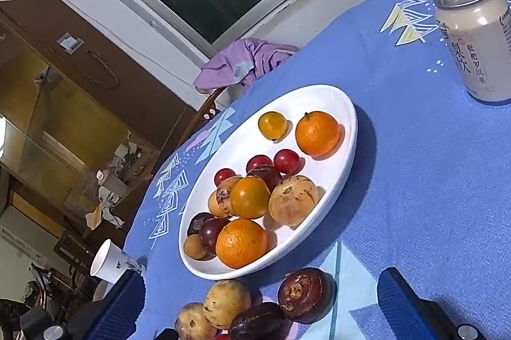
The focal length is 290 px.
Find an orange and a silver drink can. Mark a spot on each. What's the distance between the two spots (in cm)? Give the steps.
Orange: pixel (243, 242), depth: about 24.7 cm
Silver drink can: pixel (474, 16), depth: about 13.3 cm
Gap across the image: about 22.7 cm
Depth gap = 24.7 - 13.3 = 11.4 cm
Straight-line distance = sqrt(gap across the image^2 + depth gap^2) = sqrt(22.7^2 + 11.4^2) = 25.4 cm
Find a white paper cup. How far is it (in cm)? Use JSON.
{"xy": [110, 263], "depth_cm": 43.0}
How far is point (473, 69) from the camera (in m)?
0.17
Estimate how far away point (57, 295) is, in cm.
279.3
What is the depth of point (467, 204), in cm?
16.3
